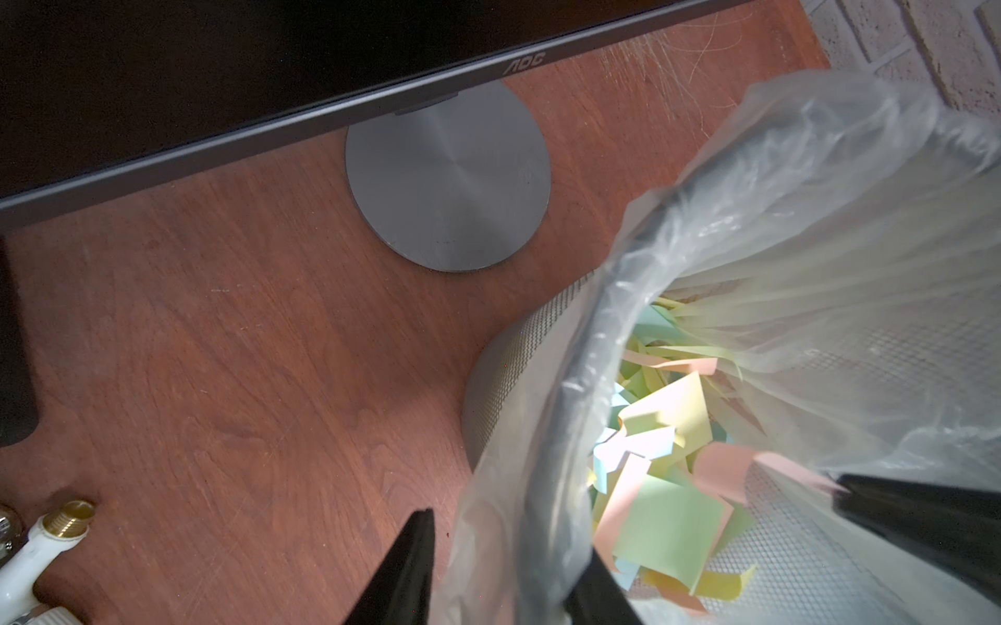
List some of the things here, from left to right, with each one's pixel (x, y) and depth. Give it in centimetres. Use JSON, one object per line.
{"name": "black computer monitor", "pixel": [101, 100], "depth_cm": 11.7}
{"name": "blue sticky note", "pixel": [627, 572], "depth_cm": 20.5}
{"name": "green sticky note", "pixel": [670, 529], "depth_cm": 20.7}
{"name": "yellow sticky note", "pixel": [681, 404], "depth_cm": 22.0}

